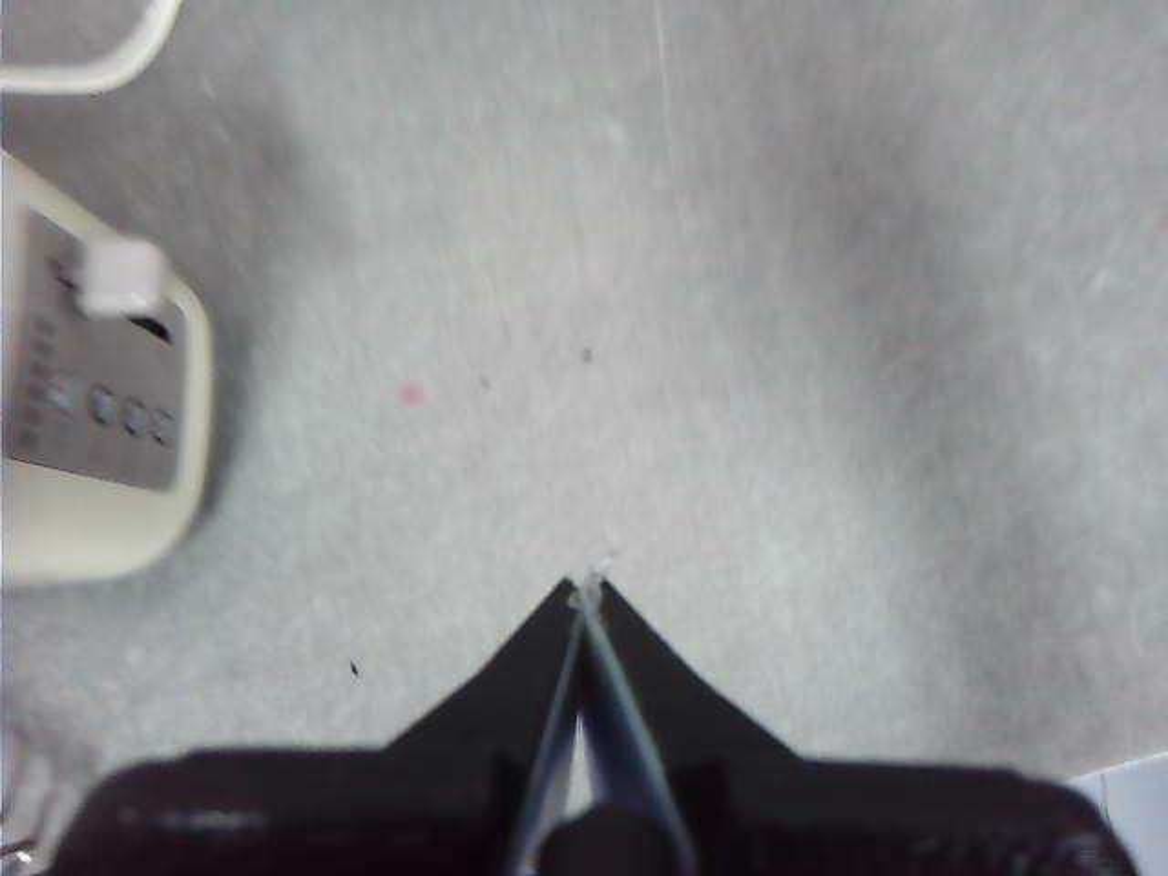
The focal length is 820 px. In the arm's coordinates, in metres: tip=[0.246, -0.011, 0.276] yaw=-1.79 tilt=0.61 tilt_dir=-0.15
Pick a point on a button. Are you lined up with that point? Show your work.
Button: pixel (103, 402)
Where the gripper would land, going straight down: (615, 623)
Error right in the image ~ -0.184 m
Error up in the image ~ 0.074 m
Image right, in the arm's axes = (cos(yaw), sin(yaw)) = (cos(-1.79), sin(-1.79)) = (-0.217, -0.976)
Image up, in the arm's axes = (-sin(yaw), cos(yaw)) = (0.976, -0.217)
Move = error right * image right + error up * image up = -0.184 * (-0.217, -0.976) + 0.074 * (0.976, -0.217) = (0.112, 0.164) m
Goal = tip + move = (0.246, -0.011) + (0.112, 0.164) = (0.358, 0.153) m
Length of the move = sqrt(0.112**2 + 0.164**2) = 0.199 m
Lined up (within 0.02 m)? 0.199 >= 0.02, so no
